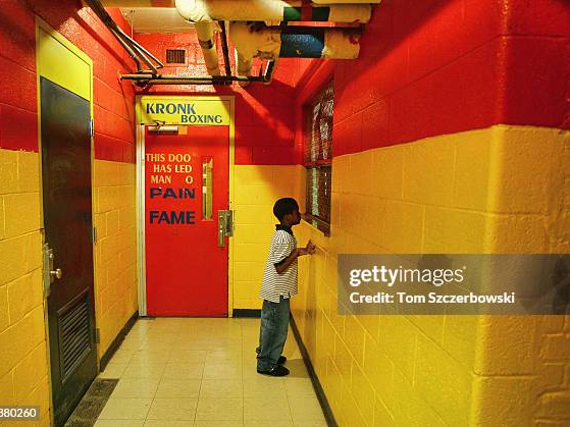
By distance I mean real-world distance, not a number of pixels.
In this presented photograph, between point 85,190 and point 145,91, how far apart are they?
1.71 meters

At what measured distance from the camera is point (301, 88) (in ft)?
12.1

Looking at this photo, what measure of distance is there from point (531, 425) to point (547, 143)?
2.26 feet

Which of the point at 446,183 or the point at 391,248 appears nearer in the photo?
the point at 446,183

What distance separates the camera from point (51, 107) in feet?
7.30

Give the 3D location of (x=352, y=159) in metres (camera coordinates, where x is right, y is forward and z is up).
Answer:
(0.34, 2.02, 0.27)

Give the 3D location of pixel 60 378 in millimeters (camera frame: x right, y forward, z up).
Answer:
(-1327, 2340, -977)

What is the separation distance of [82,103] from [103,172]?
0.65m

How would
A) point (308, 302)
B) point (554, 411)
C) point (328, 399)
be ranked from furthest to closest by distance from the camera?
point (308, 302) → point (328, 399) → point (554, 411)

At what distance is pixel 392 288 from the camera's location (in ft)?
4.88

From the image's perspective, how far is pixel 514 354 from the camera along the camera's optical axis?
0.96 metres

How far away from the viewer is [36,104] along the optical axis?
2.05 metres

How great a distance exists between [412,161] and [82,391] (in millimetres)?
2656

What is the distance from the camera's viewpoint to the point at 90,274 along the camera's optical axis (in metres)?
2.88

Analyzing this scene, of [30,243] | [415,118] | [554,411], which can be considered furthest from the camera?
[30,243]

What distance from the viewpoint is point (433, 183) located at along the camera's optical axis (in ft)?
3.90

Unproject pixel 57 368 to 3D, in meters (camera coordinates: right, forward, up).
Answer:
(-1.32, 2.30, -0.90)

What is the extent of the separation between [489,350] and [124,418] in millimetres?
2342

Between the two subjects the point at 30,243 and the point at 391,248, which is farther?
the point at 30,243

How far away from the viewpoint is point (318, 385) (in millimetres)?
2797

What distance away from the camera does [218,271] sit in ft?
14.1

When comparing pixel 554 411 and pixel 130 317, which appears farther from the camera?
pixel 130 317

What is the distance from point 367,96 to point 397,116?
0.38 m
